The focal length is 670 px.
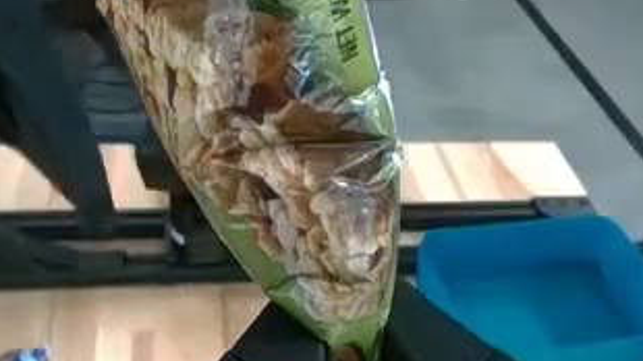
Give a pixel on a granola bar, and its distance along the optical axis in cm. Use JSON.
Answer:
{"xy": [254, 88], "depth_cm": 8.1}

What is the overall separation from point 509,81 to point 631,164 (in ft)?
1.751

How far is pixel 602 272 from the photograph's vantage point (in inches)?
23.61

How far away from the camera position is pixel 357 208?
0.269ft

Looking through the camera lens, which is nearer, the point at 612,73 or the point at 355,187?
the point at 355,187

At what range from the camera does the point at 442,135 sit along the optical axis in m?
2.202

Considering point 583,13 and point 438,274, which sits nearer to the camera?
point 438,274

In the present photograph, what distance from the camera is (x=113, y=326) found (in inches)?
20.76

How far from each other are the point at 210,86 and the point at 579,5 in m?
3.319

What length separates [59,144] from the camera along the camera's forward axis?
0.386 ft

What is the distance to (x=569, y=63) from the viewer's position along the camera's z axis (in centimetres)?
268.4

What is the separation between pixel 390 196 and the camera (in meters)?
0.084

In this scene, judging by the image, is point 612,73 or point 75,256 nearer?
point 75,256

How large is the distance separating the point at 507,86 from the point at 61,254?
217.9 centimetres

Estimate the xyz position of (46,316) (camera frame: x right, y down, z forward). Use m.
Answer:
(-0.219, 0.108, 0.526)

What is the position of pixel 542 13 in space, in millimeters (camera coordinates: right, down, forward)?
(954, -724, 2975)

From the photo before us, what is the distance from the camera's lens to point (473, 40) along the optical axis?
272.5 cm

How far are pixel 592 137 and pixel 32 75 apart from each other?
2390 mm
